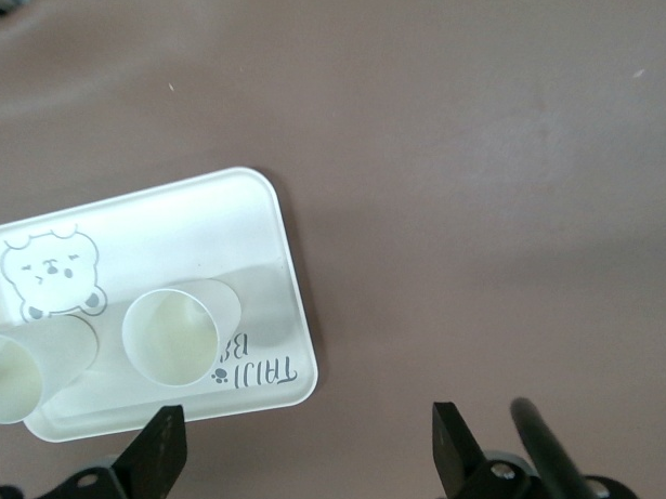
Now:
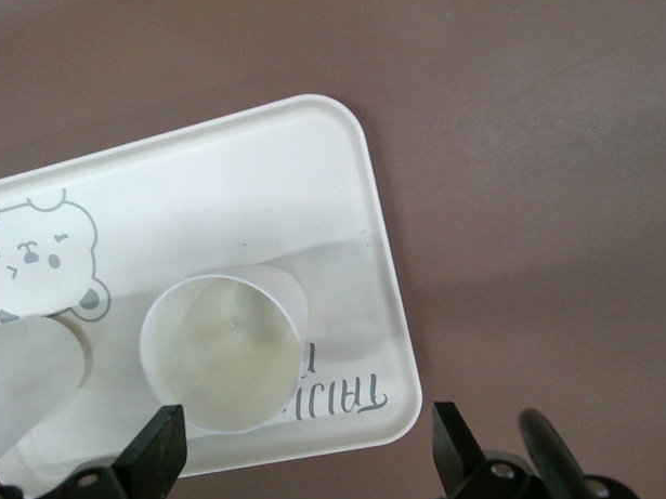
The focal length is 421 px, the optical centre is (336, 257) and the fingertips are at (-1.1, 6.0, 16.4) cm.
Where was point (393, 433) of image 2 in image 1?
[300, 398]
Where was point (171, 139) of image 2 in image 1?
[149, 193]
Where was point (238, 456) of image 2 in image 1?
[195, 412]
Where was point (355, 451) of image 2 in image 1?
[275, 410]
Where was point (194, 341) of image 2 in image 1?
[159, 331]
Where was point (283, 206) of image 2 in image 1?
[224, 239]
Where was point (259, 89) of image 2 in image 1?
[207, 161]
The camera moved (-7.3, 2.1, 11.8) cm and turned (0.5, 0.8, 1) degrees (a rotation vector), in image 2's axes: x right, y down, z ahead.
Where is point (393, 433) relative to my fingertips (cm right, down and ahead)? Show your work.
Same point in image 1: (300, 398)
Lens distortion: small
Without the rotation = (300, 398) rotated by (-0.5, -0.8, -1) degrees = (296, 403)
Disparity in x = 296 − 393 = -97 px
Pixels from centre = 296 − 336 = -40 px
Depth = (focal length × move right − pixels from centre × move ahead) ÷ disparity = (421 × (-7.3) − (-40) × 11.8) ÷ (-97) = (-3073.3 − (-472)) ÷ (-97) = -2601.3 ÷ (-97) = 26.8 cm
Right of the camera = (x − centre x) × depth ÷ focal length = (393 − 336) × 26.8 ÷ 421 = 3.6 cm
Down from the camera = (y − centre y) × depth ÷ focal length = (433 − 257) × 26.8 ÷ 421 = 11.2 cm
Offset = (right, down, depth) − fingertips = (3.6, 11.2, 26.8) − (-1.1, 6.0, 16.4) = (4.7, 5.2, 10.4) cm
Between the fingers? no
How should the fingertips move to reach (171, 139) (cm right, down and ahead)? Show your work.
Same point in image 1: (149, 193)
Lens distortion: small
Without the rotation = (149, 193) rotated by (-0.5, -0.8, -1) degrees = (141, 200)
Disparity in y = 200 − 139 = 61 px
Pixels from centre = 200 − 257 = -57 px
Depth = (focal length × move down − pixels from centre × move ahead) ÷ disparity = (421 × 2.1 − (-57) × 11.8) ÷ 61 = (884.1 − (-672.6)) ÷ 61 = 1556.7 ÷ 61 = 25.5 cm
Right of the camera = (x − centre x) × depth ÷ focal length = (171 − 336) × 25.5 ÷ 421 = -10.0 cm
Down from the camera = (y − centre y) × depth ÷ focal length = (139 − 257) × 25.5 ÷ 421 = -7.1 cm
Offset = (right, down, depth) − fingertips = (-10.0, -7.1, 25.5) − (-1.1, 6.0, 16.4) = (-8.9, -13.1, 9.1) cm
Between the fingers? no
